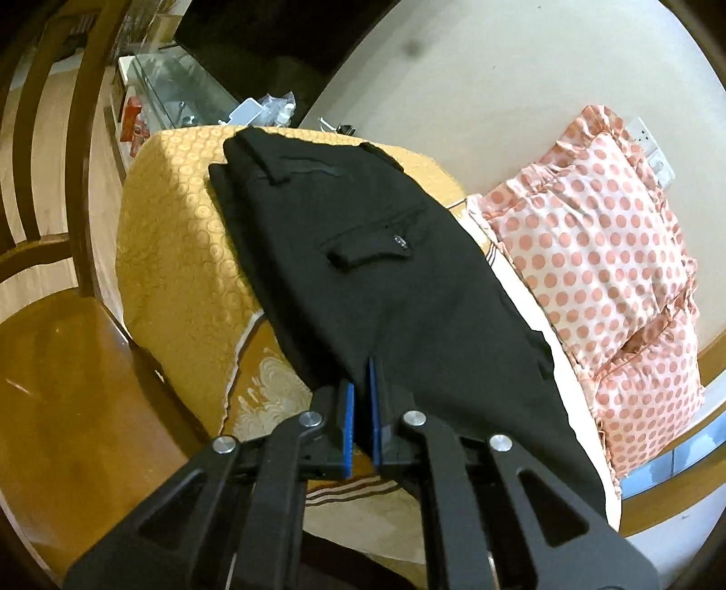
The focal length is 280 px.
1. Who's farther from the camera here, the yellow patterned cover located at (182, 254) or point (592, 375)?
point (592, 375)
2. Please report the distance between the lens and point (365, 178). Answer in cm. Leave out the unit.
20.3
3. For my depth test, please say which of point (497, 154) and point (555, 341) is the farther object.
point (497, 154)
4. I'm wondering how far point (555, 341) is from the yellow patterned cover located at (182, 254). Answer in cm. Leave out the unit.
58.5
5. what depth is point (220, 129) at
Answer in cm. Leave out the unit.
17.5
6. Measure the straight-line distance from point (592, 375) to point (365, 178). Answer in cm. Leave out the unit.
62.4
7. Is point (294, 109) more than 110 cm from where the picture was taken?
no
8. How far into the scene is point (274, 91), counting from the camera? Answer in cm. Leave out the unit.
56.8
